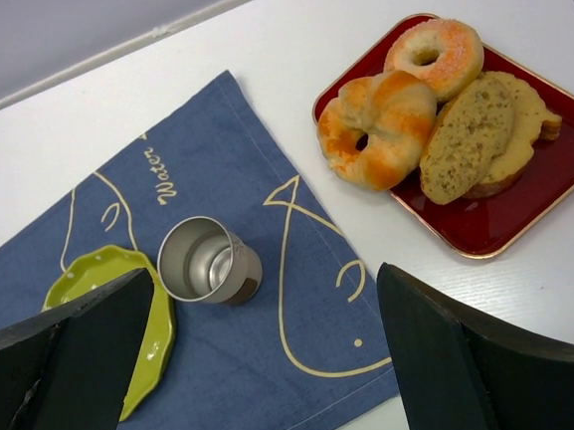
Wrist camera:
As the camera sees it, are both 'the gripper isn't left of the metal cup' and 'the metal cup isn't right of the gripper' true? -> yes
Moving the square red tray at pixel (479, 227) away from the photo's centre by pulling: which side is the puller on, left or right? -> right
For a person standing where the camera is and facing the same way, which hand, right or left, is farther from the green dotted plate at pixel (97, 267)? -> right
In the camera view, is neither 'the gripper is left of the metal cup' nor 'the metal cup is right of the gripper' false? -> no
On which side should I place a label so it sits over the square red tray at pixel (479, 227), left or right? -> right
